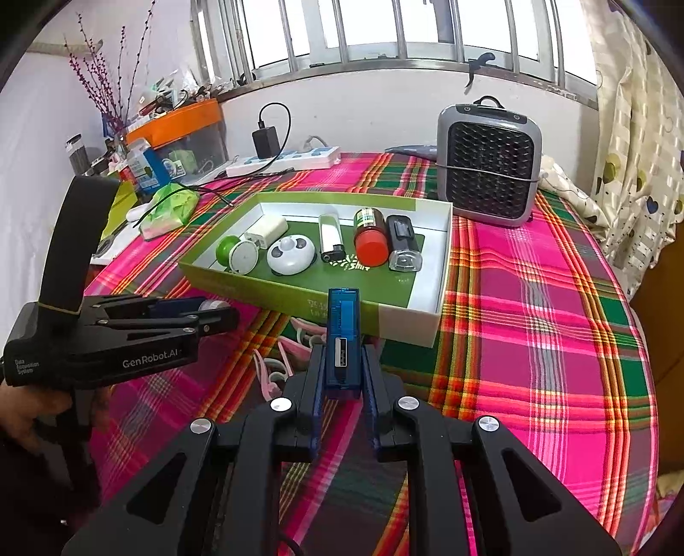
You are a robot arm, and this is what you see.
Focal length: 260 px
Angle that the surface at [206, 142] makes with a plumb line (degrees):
10
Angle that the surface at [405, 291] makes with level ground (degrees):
1
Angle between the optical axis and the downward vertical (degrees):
49
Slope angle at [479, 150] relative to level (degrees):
86
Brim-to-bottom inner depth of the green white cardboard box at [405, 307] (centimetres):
3.3
